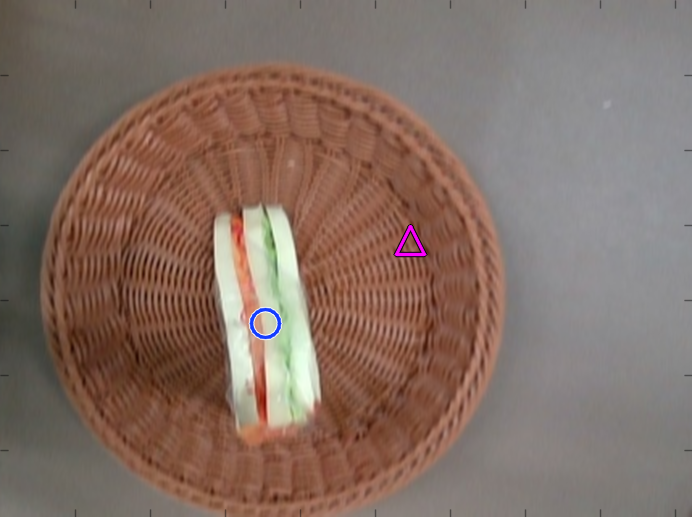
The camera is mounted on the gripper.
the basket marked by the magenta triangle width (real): 295 mm
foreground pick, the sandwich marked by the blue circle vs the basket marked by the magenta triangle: the sandwich
